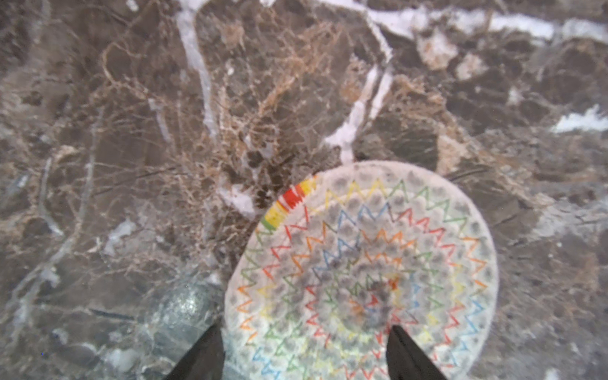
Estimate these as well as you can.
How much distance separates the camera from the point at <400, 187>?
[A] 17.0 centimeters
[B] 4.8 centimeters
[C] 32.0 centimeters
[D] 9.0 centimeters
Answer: D
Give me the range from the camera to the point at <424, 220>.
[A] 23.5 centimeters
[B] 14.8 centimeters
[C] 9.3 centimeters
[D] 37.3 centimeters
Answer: C
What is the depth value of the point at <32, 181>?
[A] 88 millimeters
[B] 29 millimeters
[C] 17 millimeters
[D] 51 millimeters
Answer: A
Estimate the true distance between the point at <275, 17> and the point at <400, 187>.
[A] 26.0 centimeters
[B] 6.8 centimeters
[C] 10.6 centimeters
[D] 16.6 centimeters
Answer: B
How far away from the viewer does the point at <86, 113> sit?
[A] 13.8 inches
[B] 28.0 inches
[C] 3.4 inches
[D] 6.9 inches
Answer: C
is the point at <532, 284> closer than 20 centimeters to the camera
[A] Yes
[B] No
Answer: A
